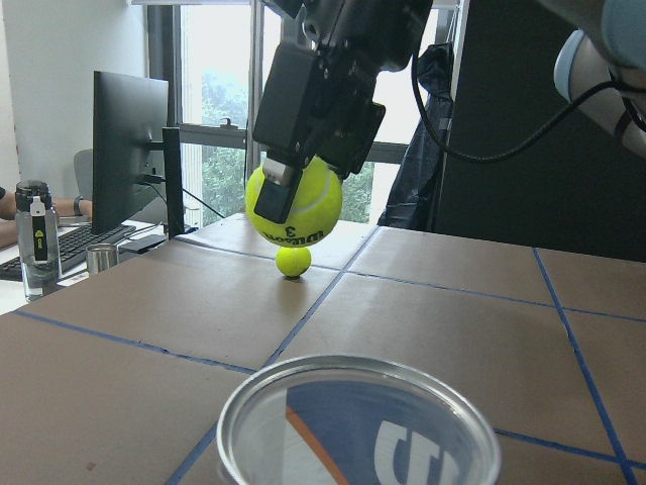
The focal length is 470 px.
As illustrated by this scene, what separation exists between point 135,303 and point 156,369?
0.673 feet

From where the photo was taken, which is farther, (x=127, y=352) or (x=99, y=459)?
(x=127, y=352)

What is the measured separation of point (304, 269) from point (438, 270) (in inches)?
11.74

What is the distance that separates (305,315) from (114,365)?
0.936 ft

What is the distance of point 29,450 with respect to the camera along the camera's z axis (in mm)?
435

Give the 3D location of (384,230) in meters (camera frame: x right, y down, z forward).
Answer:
(0.164, -0.039, 1.272)

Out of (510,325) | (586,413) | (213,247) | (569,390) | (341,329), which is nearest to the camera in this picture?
(586,413)

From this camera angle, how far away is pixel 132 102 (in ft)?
3.430

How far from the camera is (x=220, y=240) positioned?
42.99 inches

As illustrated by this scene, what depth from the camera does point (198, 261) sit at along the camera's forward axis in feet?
3.130

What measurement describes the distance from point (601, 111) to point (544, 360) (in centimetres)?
36.4

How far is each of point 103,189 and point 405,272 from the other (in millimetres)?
634

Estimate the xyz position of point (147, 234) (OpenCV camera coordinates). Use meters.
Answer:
(-0.512, -0.030, 1.369)

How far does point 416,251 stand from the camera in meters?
1.117

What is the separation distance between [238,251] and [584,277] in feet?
2.463

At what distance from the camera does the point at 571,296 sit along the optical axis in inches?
35.16

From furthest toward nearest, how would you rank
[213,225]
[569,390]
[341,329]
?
[213,225]
[341,329]
[569,390]

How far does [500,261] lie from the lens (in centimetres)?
107.9

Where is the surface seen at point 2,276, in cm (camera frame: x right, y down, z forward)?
(-71.5, 6.9, 104.2)

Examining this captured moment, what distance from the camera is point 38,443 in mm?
444

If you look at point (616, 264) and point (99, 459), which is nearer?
point (99, 459)

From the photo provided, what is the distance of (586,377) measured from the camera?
618 millimetres

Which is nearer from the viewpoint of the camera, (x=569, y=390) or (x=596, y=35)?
(x=596, y=35)
